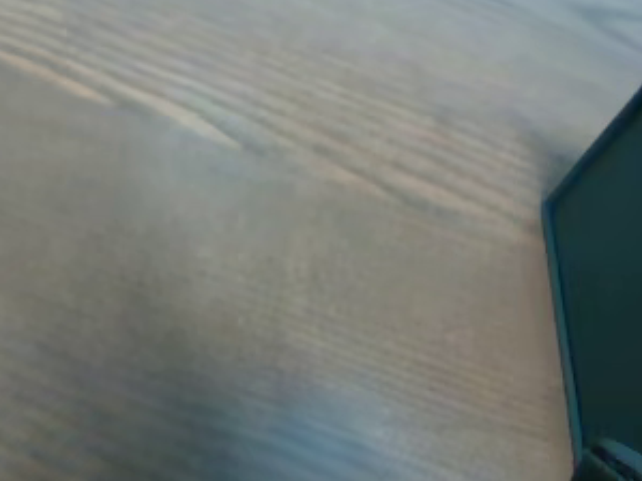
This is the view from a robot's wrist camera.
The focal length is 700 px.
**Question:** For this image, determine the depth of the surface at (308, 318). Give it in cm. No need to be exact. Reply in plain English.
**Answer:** Judging by eye, the surface at (308, 318) is 27 cm from the camera.

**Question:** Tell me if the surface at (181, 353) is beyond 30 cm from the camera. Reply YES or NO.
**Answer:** NO

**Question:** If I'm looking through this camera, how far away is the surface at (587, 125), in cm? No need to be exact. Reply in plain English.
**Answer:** The camera is separated from the surface at (587, 125) by 42 cm.

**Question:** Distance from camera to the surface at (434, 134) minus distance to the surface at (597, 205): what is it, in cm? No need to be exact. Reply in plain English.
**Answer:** Compared with the surface at (597, 205), the surface at (434, 134) is farther from the lens by 6 cm.

